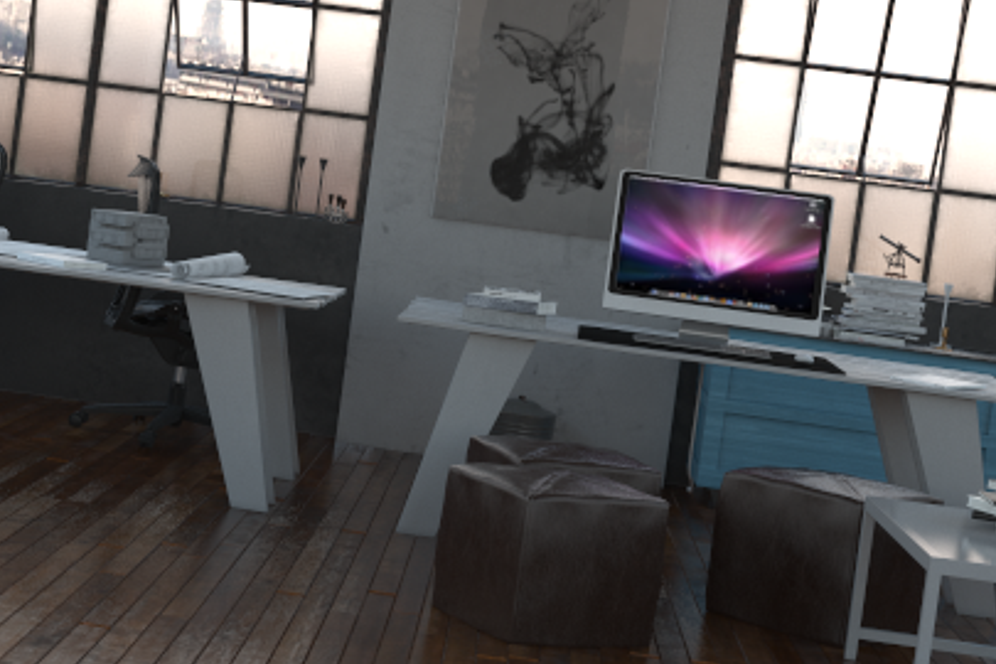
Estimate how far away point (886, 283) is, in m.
8.770
